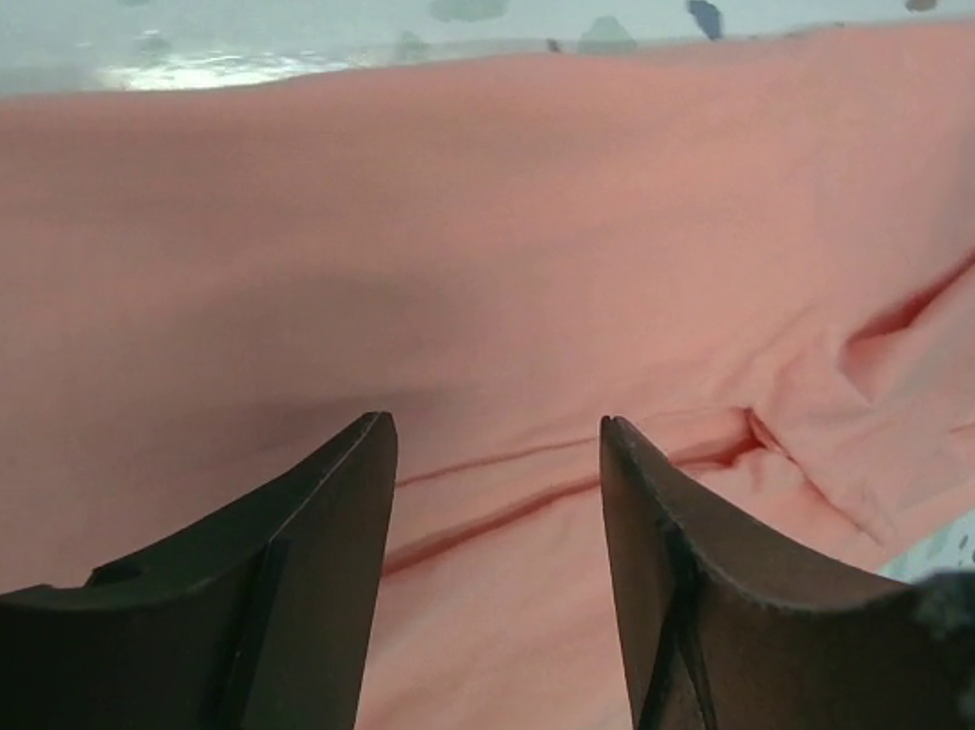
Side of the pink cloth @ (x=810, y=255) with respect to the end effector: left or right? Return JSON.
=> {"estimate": "right"}
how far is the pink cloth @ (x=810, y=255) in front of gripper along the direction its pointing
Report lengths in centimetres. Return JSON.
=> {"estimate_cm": 9.0}
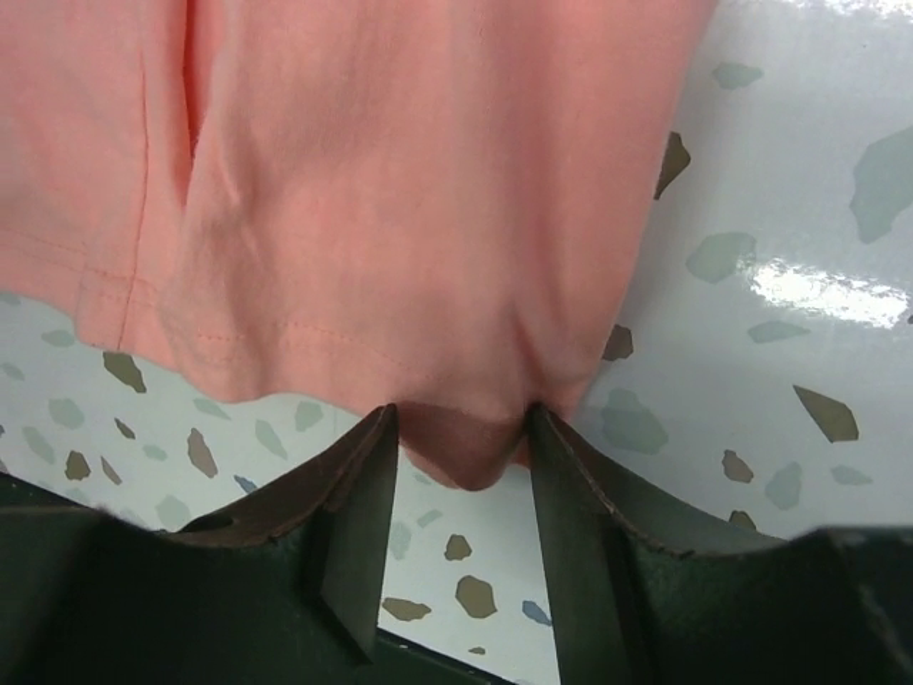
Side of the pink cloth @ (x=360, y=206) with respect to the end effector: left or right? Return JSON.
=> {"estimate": "left"}
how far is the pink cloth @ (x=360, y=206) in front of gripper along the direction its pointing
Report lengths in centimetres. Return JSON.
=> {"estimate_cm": 2.8}
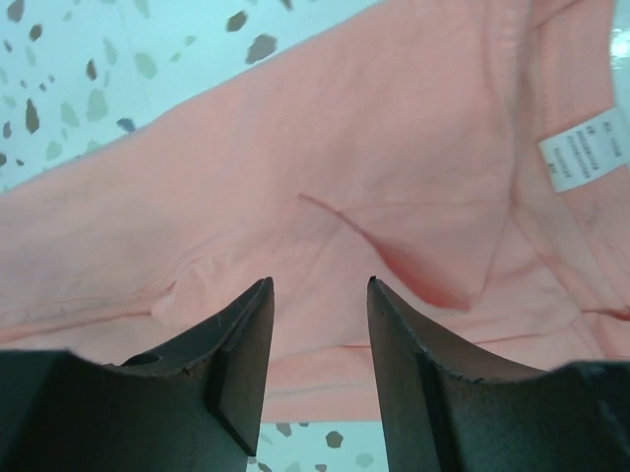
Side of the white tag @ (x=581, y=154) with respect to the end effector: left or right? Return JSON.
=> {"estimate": "right"}
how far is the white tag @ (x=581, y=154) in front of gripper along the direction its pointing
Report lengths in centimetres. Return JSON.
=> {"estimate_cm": 5.6}
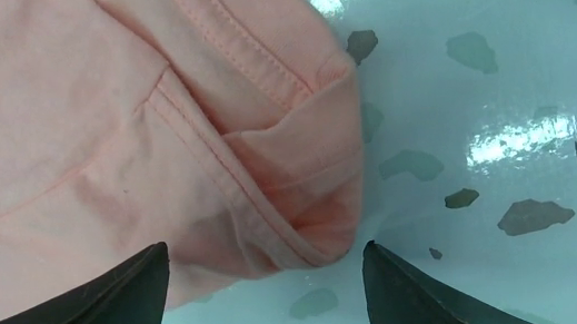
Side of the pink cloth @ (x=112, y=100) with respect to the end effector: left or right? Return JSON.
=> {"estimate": "left"}
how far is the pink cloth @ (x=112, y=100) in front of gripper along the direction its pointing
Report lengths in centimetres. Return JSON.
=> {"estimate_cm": 4.2}
